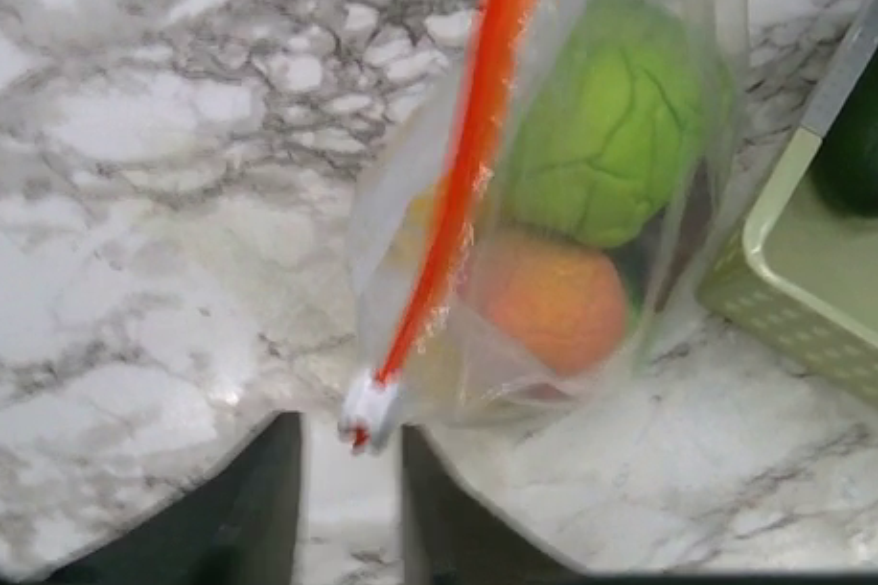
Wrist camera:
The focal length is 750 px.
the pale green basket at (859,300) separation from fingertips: 13.3 inches
